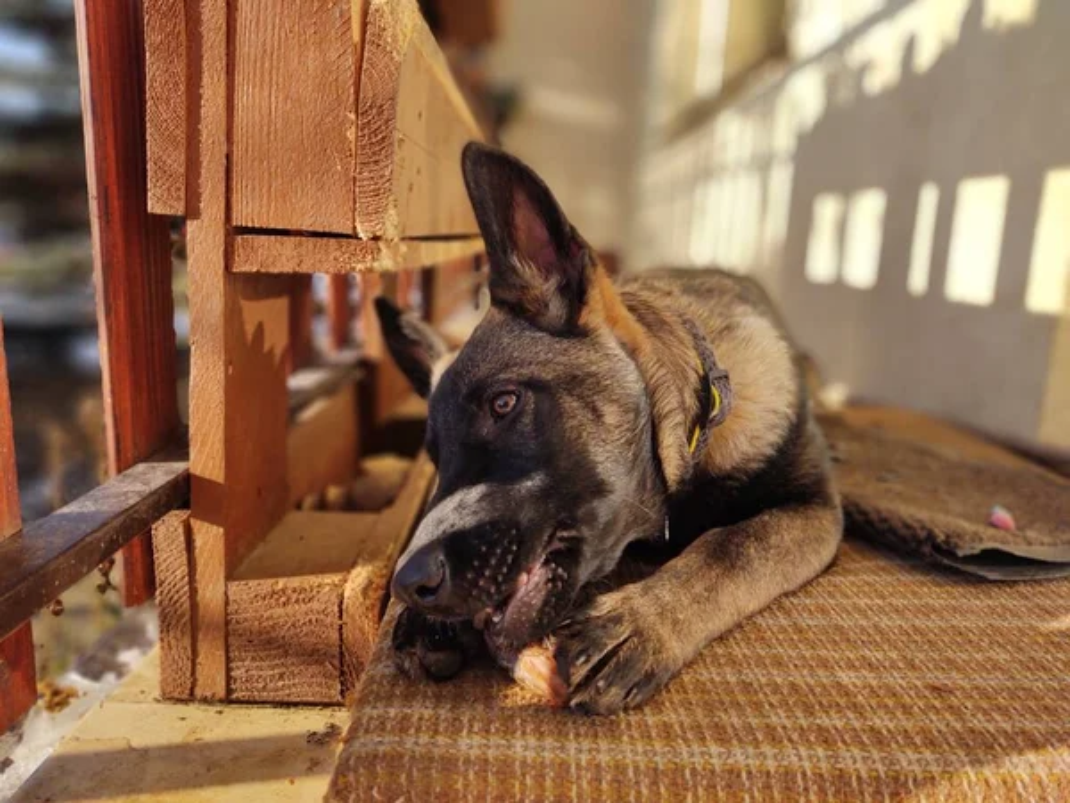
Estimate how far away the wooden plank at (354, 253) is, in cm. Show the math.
Opposite edges: (228, 253), (479, 253)
True size: about 16.4 cm
Size in the image = 479 - 228 = 251 px
Focal length: about 770 px
Depth = focal length * true size / size in the image = 770 * 16.4 / 251 = 50.3 cm
